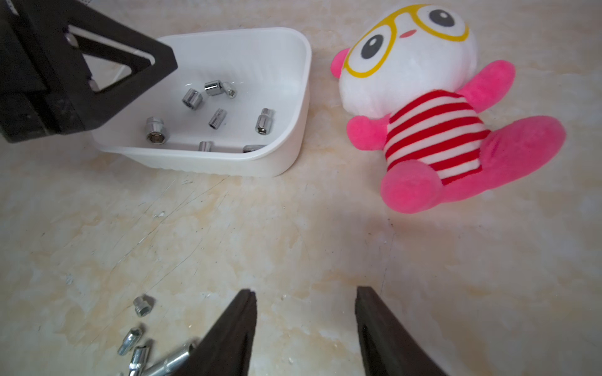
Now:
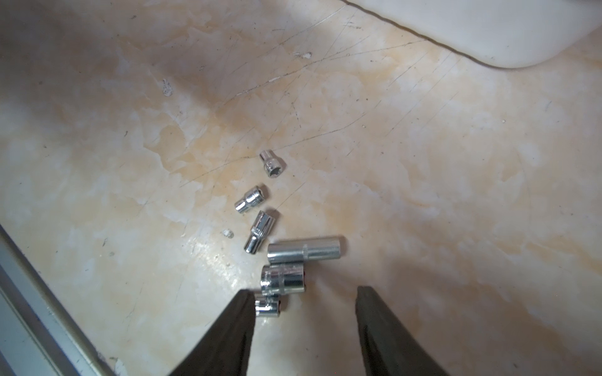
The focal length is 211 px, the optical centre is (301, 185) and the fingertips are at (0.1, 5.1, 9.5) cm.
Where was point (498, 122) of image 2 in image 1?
[281, 209]
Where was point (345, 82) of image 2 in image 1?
[187, 223]
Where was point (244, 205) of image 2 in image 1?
[124, 348]
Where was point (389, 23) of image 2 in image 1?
[209, 172]
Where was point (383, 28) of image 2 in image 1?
[206, 177]
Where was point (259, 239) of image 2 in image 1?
[137, 370]
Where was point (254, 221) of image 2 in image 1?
[132, 357]
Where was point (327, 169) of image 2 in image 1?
[182, 290]
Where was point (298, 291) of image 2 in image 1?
out of view
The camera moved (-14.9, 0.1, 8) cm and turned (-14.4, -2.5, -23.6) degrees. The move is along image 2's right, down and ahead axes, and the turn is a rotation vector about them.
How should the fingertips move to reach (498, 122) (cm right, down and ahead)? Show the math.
In image 1: (281, 209)
Lens distortion: small
With the camera's turn undone = (281, 209) rotated by (14.4, 2.5, 23.6) degrees = (293, 149)
Disparity in x = 293 - 498 = -205 px
Pixels from centre = 293 - 301 = -8 px
Depth = (focal length * move right - pixels from centre * move ahead) / disparity = (211 * (-14.9) - (-8) * 8) / (-205) = (-3143.9 - (-64)) / (-205) = -3079.9 / (-205) = 15.0 cm
Right of the camera ~ 14.0 cm
Down from the camera ~ -4.2 cm
Offset = (right, down, depth) - fingertips = (14.0, -4.2, 15.0) - (0.1, 5.1, 9.5) = (13.9, -9.3, 5.5) cm
If I closed now, would that point be between the fingertips? no
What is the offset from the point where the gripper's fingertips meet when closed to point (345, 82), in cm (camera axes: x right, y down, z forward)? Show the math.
In image 1: (187, 223)
Lens distortion: small
With the camera's turn undone = (187, 223) rotated by (14.4, 2.5, 23.6) degrees = (202, 124)
Disparity in x = 202 - 345 = -143 px
Pixels from centre = 202 - 301 = -99 px
Depth = (focal length * move right - pixels from centre * move ahead) / disparity = (211 * (-14.9) - (-99) * 8) / (-143) = (-3143.9 - (-792)) / (-143) = -2351.9 / (-143) = 16.4 cm
Right of the camera ~ 3.4 cm
Down from the camera ~ -7.4 cm
Offset = (right, down, depth) - fingertips = (3.4, -7.4, 16.4) - (0.1, 5.1, 9.5) = (3.3, -12.5, 6.9) cm
If I closed now, would that point be between the fingertips? no
